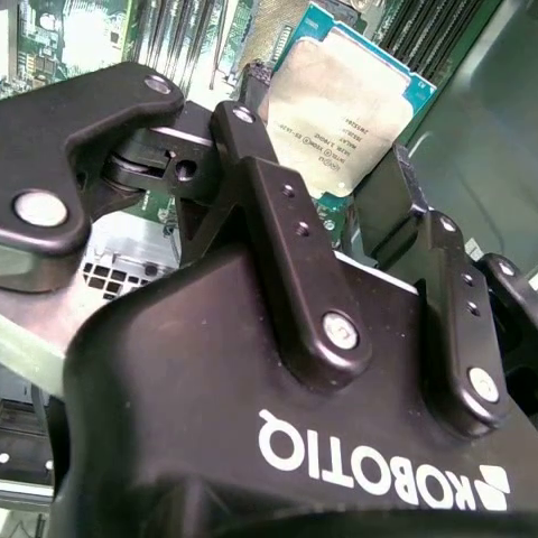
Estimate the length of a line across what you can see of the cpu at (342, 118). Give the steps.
Real size ~ 4.0 cm
Edge pixels: (274, 71), (386, 149)
Size in the image = sqrt((386 - 274)**2 + (149 - 71)**2) = 136 px
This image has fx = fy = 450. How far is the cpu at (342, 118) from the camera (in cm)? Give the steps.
Distance = focal length * real size / size in the image = 450 * 4.0 / 136 = 13.2 cm
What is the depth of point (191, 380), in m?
0.054
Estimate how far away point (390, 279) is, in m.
0.093
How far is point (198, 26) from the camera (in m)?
0.227
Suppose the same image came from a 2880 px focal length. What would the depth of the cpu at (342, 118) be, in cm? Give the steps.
Distance = focal length * real size / size in the image = 2880 * 4.0 / 136 = 84.7 cm
